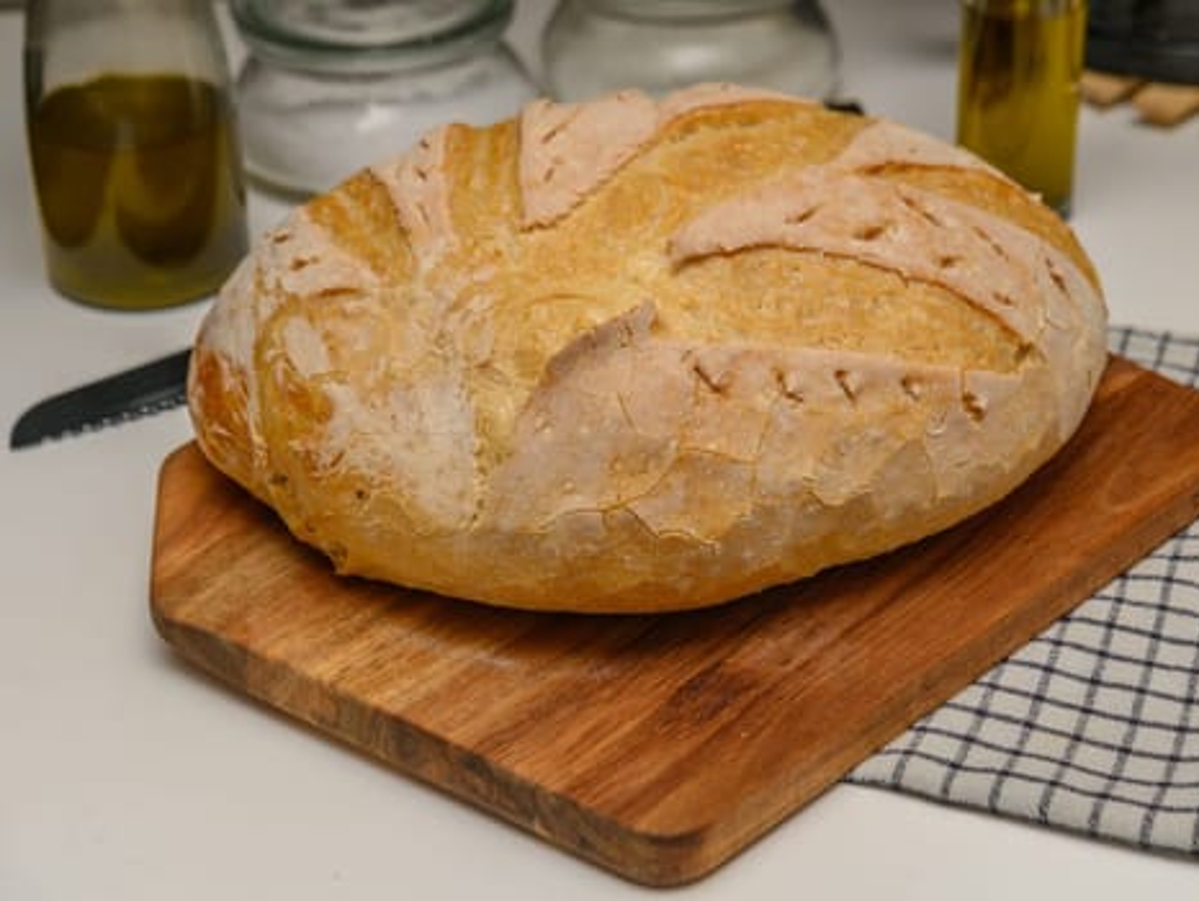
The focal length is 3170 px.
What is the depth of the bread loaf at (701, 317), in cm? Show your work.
Endpoints: (189, 386), (1105, 317)
Actual size ≈ 28.7 cm
Size in pixels = sqrt((1105 - 189)^2 + (386 - 317)^2) = 919 px
Distance from the camera = focal length * actual size / size in pixels = 3170 * 28.7 / 919 = 99.0 cm
